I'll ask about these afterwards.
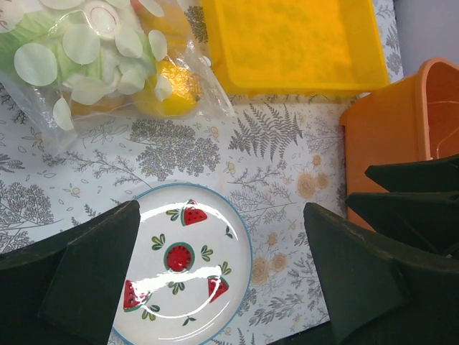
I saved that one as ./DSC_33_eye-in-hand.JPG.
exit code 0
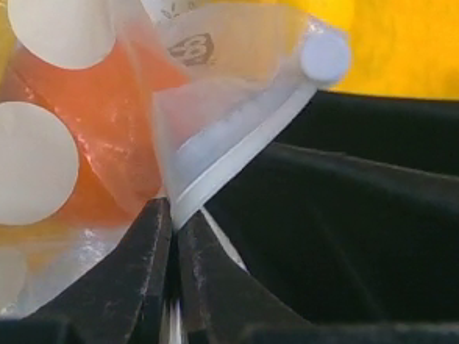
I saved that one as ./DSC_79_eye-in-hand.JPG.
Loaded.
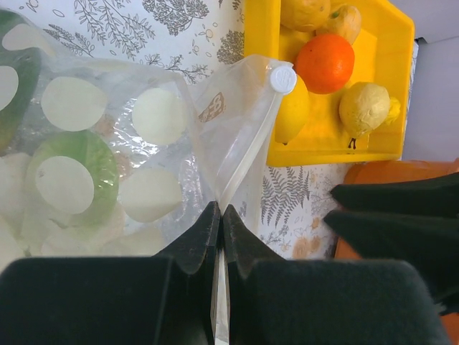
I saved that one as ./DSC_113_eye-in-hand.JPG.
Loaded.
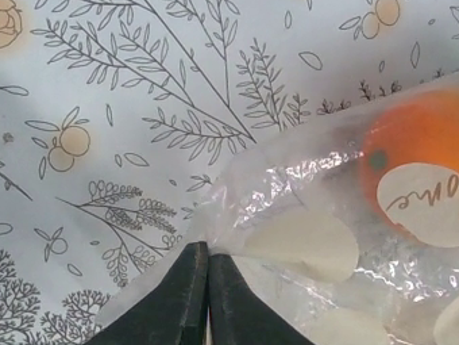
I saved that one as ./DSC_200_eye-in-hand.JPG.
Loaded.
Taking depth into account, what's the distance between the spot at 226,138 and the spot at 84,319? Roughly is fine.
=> 8 centimeters
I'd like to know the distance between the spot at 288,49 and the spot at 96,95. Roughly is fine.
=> 7 centimeters
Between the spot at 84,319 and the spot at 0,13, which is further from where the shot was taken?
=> the spot at 84,319
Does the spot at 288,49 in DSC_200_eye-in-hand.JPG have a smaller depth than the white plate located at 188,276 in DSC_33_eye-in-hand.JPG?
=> yes
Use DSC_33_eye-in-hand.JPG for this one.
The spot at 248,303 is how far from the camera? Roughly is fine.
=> 41 centimeters
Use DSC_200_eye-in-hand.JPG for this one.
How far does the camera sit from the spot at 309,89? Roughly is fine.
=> 21 centimeters
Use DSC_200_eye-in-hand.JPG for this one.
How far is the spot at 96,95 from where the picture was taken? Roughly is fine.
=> 17 centimeters
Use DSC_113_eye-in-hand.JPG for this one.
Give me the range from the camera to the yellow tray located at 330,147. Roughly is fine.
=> 48 centimeters
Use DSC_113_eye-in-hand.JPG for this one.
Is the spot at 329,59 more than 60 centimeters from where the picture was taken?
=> no
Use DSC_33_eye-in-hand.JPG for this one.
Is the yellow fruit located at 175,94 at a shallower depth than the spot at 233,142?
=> yes
